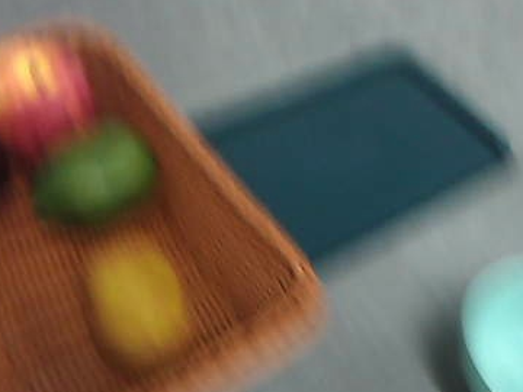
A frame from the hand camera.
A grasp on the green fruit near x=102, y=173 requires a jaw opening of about 50 millimeters.
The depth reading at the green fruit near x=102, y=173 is 416 millimeters.
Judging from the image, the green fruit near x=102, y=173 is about 82 millimeters long.
